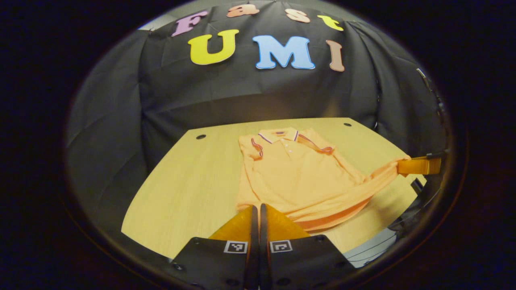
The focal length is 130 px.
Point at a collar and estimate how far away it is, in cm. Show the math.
Position in the image: (271, 135)
Endpoints: (261, 137), (298, 133)
Span in pixels = √((298 − 261)² + (137 − 133)²) = 37 px
Real span ≈ 17.7 cm
Depth = focal length × real span / span in pixels = 130 × 17.7 / 37 = 62.2 cm
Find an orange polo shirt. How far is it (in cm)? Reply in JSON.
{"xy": [298, 177], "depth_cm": 35.1}
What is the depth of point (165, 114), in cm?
78.6
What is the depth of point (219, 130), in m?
0.746
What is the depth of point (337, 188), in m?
0.289
